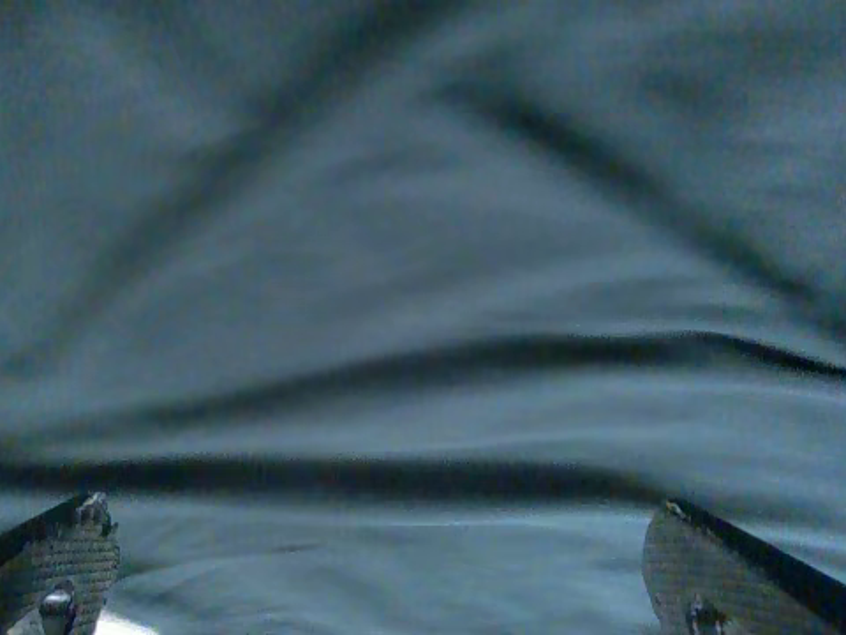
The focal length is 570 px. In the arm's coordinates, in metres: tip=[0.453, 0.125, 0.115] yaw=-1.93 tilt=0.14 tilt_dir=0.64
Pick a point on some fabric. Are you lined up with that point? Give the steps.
Fabric: pixel (390, 281)
Spot straight below the gripper: (421, 294)
Gap right in the picture ≈ -0.011 m
Gap up in the picture ≈ 0.004 m
Picture right, in the arm's axes = (cos(yaw), sin(yaw)) = (cos(-1.93), sin(-1.93)) = (-0.352, -0.936)
Picture up, in the arm's axes = (-sin(yaw), cos(yaw)) = (0.936, -0.352)
Move = gap right × picture right + gap up × picture up = -0.011 × (-0.352, -0.936) + 0.004 × (0.936, -0.352) = (0.008, 0.009) m
New position = tip + move = (0.453, 0.125) + (0.008, 0.009) = (0.461, 0.134) m
Distance to move = √(0.008² + 0.009²) = 0.012 m
Lined up (within 0.02 m)? 0.012 < 0.02, so yes
